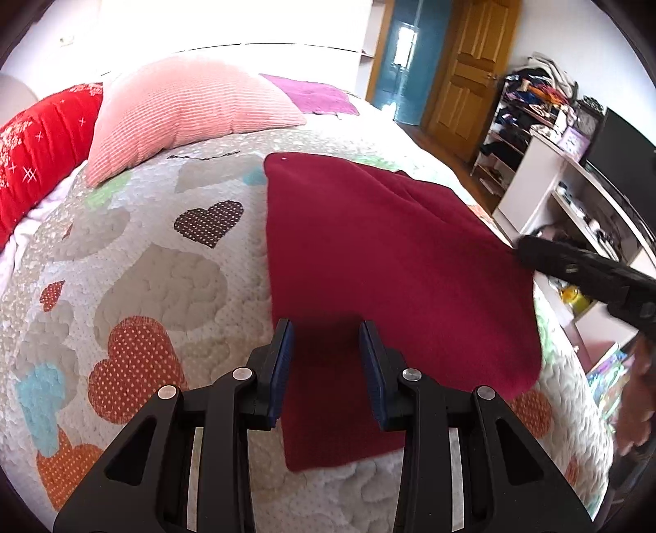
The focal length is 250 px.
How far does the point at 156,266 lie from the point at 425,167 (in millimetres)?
386

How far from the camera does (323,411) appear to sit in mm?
108

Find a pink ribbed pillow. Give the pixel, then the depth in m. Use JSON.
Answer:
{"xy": [192, 111], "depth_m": 0.270}

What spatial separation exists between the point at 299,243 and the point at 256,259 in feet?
0.16

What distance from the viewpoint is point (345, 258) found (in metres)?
0.16

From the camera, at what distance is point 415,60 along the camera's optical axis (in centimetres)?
201.6

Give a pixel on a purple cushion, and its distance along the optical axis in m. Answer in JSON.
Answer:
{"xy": [320, 96], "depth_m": 0.531}

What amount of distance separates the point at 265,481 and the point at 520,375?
0.17 m

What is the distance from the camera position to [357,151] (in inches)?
14.25

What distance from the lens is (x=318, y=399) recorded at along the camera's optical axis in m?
0.11

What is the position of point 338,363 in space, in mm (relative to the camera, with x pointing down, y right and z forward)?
(47, 7, 120)

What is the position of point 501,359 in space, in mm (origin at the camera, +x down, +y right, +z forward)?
(57, 112, 124)

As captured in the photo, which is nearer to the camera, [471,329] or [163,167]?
[471,329]

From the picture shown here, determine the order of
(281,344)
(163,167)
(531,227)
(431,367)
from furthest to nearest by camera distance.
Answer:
(531,227), (163,167), (431,367), (281,344)

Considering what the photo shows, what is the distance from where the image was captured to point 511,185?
1218mm

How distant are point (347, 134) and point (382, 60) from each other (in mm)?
2582

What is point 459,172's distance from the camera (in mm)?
1851

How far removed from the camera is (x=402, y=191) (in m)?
0.21

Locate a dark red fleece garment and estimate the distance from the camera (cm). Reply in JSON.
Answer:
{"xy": [381, 263], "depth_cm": 15.7}

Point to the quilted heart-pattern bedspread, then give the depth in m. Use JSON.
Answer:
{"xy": [135, 263], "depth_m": 0.171}

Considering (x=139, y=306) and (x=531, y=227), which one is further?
(x=531, y=227)

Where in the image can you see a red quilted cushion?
(37,144)

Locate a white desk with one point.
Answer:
[574, 193]
